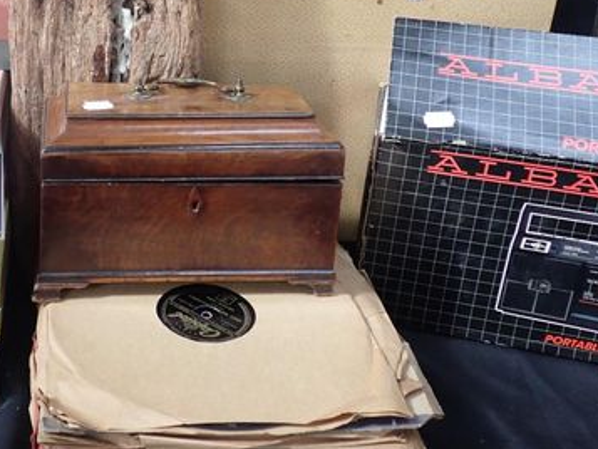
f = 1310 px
As for the beige vintage suitcase and the wooden tea caddy box @ 185,186, the farther away is the beige vintage suitcase.
The record label disc sits 42.8 inches from the camera.
Of the record label disc and the wooden tea caddy box @ 185,186, the object with the longer maximum extent is the wooden tea caddy box.
